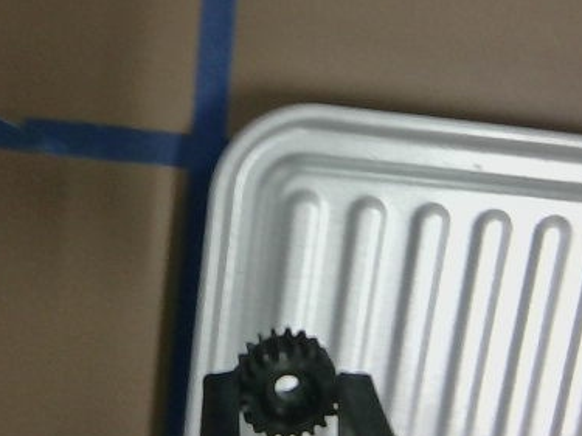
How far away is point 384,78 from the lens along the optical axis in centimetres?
21.4

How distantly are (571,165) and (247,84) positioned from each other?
105mm

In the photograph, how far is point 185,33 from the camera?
20.0 centimetres

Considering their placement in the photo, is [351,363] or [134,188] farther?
[351,363]

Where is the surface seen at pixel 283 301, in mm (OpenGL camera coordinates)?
(-3, -25, -224)

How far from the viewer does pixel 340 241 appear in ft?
0.731

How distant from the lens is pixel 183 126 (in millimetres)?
206

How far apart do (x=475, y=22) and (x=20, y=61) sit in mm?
132

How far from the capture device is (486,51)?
218 millimetres

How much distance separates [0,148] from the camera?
7.78 inches

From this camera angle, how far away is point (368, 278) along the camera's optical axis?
0.228m

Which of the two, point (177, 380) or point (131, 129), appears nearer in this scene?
point (131, 129)

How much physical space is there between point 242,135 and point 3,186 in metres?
0.070

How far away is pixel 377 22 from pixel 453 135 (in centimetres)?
4.0

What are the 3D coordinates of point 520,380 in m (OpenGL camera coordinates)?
(0.075, -0.053, -0.248)

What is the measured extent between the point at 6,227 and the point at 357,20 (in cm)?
11.8

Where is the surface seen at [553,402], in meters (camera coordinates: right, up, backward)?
(0.087, -0.061, -0.253)

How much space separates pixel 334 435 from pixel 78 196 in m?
0.112

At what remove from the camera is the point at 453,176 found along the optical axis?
0.225 m

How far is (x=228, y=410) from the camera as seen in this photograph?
14.4 centimetres
